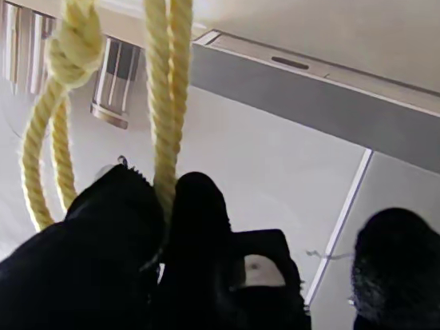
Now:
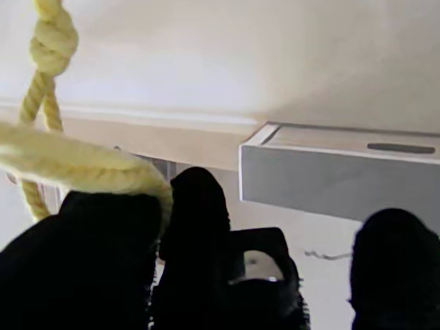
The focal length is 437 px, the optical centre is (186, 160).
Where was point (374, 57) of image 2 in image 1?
out of view
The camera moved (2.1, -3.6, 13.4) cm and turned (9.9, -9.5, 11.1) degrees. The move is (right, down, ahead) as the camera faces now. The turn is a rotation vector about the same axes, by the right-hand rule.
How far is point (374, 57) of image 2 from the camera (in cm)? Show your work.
Same point in image 1: out of view, so can't triangulate
Estimated depth: about 25.3 cm
